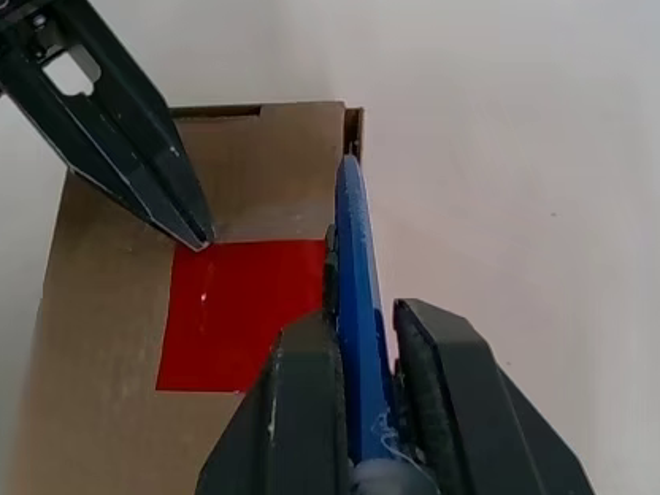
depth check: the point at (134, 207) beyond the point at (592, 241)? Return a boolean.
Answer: False
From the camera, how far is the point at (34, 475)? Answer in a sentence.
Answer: That's 15.2 cm.
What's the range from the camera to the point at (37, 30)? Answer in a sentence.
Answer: The camera is 15.9 cm from the point at (37, 30).
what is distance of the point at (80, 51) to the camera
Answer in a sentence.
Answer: The depth is 16.4 cm.
